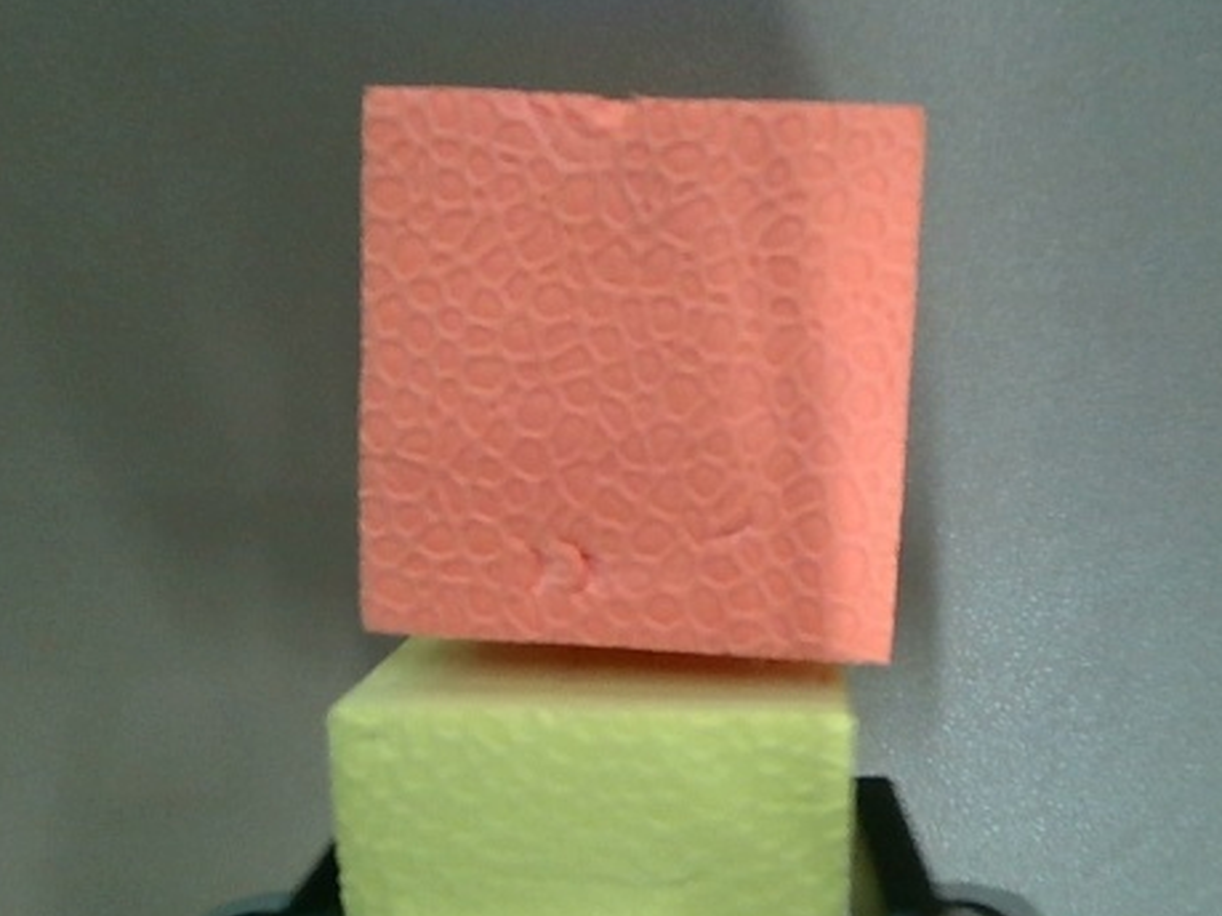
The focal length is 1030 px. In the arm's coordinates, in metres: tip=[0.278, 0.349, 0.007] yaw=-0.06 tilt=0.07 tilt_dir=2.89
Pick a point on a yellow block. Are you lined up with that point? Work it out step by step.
Yellow block: at (589, 880)
Where the gripper would land: (633, 816)
Gap right in the image: about 0.001 m
Gap up in the image: about 0.017 m, ignoring height (the point only appears below the landing spot because of the viewpoint)
Image right, in the arm's axes = (cos(yaw), sin(yaw)) = (cos(-0.06), sin(-0.06)) = (0.998, -0.060)
Image up, in the arm's axes = (-sin(yaw), cos(yaw)) = (0.060, 0.998)
Move = gap right * image right + gap up * image up = 0.001 * (0.998, -0.060) + 0.017 * (0.060, 0.998) = (0.002, 0.017) m
New position = tip + move = (0.278, 0.349) + (0.002, 0.017) = (0.280, 0.366) m
Length of the move = sqrt(0.002^2 + 0.017^2) = 0.017 m
Lined up (within 0.02 m)? 0.017 < 0.02, so yes
